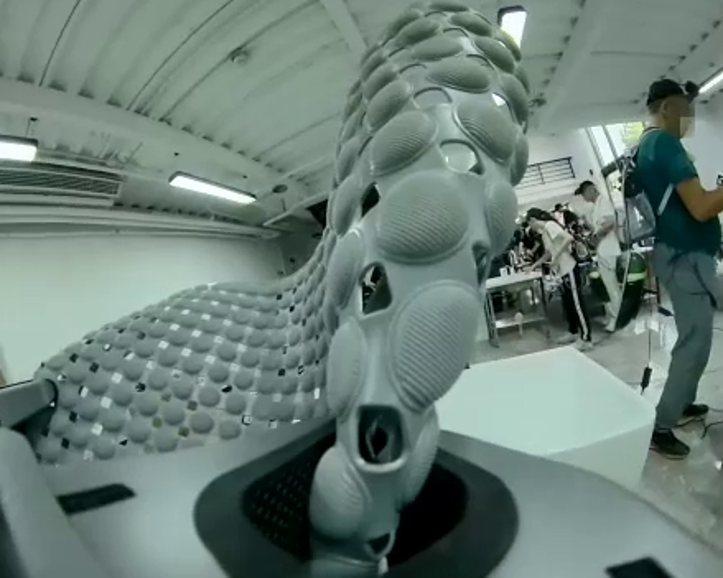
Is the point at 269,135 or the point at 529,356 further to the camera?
the point at 269,135

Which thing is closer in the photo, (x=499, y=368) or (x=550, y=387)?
(x=550, y=387)

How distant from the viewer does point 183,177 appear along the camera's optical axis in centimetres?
193.6

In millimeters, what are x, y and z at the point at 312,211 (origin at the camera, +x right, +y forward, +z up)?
(-885, 4316, 1393)

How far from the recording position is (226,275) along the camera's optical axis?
3.965 meters

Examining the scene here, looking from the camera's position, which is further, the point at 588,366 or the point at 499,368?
the point at 499,368

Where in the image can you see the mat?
[404, 262]

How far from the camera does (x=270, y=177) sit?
9.912ft

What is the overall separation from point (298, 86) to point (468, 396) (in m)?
2.495

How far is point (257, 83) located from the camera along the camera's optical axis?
1553 mm

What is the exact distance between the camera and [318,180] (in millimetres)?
3680

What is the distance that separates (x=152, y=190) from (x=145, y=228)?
0.539m

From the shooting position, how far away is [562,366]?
0.938 metres

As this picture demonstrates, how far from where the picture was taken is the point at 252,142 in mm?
2305

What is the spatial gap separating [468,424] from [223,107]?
8.904 feet

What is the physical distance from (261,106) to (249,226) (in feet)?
8.525

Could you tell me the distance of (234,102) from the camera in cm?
167.7

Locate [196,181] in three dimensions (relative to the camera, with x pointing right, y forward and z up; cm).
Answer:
(-162.4, 209.8, 106.9)
